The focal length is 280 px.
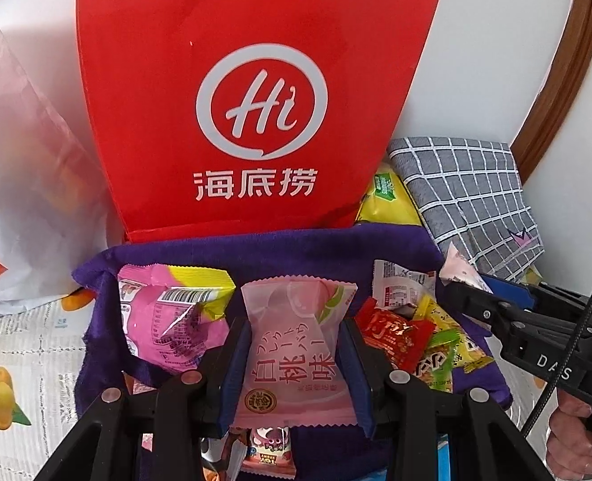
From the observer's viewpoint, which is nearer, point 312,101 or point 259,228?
point 312,101

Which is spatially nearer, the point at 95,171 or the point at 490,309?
the point at 490,309

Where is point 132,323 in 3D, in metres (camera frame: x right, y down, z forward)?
(-0.104, 0.051, 0.145)

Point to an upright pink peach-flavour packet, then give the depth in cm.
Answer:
(295, 347), 10.2 cm

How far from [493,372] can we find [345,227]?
0.214m

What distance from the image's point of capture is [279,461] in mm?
137

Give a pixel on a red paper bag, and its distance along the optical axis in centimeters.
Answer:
[254,93], 14.9 centimeters

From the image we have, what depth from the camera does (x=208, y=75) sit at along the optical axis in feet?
0.430

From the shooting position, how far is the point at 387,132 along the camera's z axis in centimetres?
20.3

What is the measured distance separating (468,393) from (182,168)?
199mm

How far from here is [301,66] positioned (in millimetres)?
142

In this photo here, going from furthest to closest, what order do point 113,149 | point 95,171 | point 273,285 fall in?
point 95,171, point 113,149, point 273,285

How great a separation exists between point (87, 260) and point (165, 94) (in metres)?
0.158

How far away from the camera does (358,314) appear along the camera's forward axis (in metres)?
0.233

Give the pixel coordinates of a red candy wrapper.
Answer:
(393, 332)

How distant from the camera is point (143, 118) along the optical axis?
5.40 inches

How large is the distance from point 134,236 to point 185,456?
0.208 meters

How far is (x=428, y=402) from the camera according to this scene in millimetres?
59

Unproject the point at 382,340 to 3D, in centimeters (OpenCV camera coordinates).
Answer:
(6.8, 7.8, 19.8)

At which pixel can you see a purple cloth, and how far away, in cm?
(281,253), 25.5 cm

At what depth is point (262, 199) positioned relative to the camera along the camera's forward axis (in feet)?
0.725
